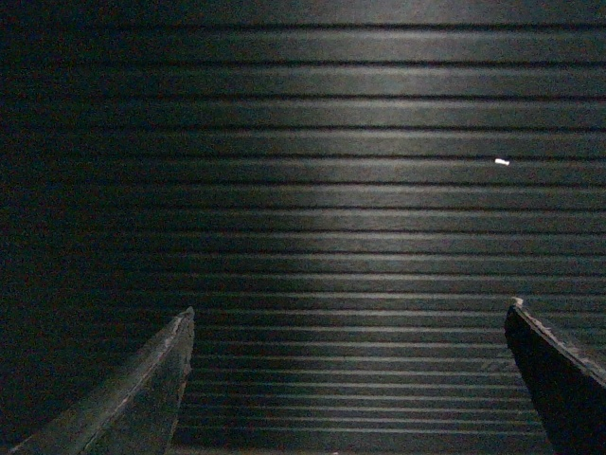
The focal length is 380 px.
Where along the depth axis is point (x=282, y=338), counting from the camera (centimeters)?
The camera is 39.0 centimeters from point (x=282, y=338).
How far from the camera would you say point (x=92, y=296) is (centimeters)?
36.0 centimeters from the camera.
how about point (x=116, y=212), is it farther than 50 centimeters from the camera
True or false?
False
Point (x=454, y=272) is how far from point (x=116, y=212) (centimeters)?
My estimate is 29.8 centimeters.
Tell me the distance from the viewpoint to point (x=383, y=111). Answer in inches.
10.7 inches, roughly.
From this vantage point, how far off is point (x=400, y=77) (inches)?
Around 10.3 inches.
